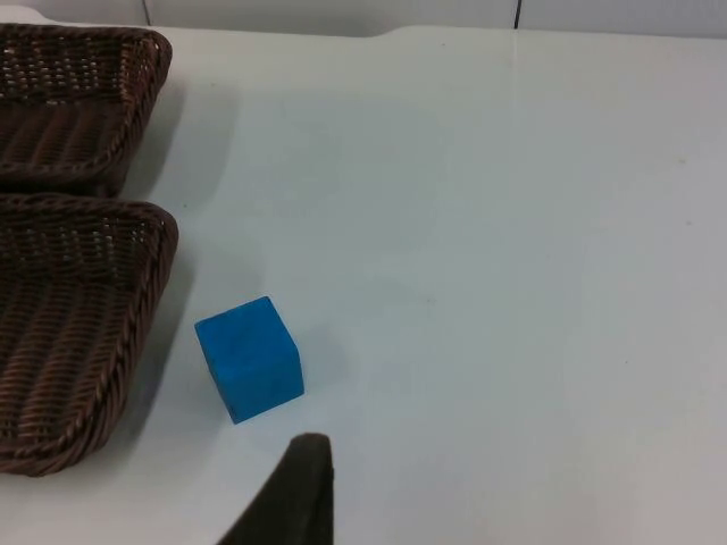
camera depth of pixel (219, 172) (m) = 0.588
pixel (273, 68) camera distance (m) = 0.685
the blue cube at (251, 358) depth from viewpoint (m) = 0.406
